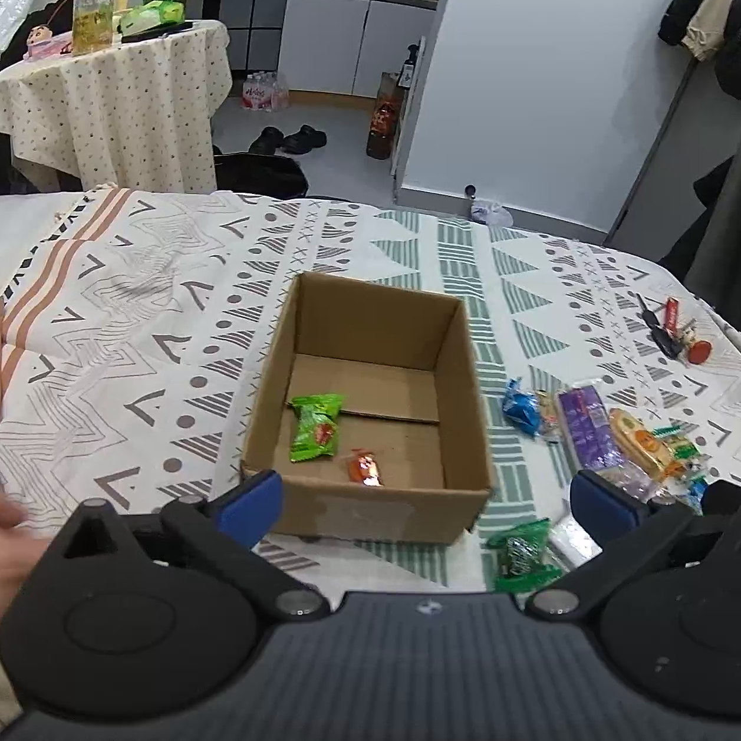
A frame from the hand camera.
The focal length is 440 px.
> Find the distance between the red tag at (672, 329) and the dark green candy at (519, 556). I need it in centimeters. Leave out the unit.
48.1
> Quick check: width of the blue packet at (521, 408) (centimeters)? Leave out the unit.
3.6
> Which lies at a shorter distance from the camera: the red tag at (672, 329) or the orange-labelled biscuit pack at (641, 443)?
orange-labelled biscuit pack
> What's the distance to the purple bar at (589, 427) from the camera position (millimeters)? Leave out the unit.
425
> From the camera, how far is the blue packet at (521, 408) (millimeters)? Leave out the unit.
427
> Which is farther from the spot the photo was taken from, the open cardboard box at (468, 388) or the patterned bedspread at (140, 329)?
patterned bedspread
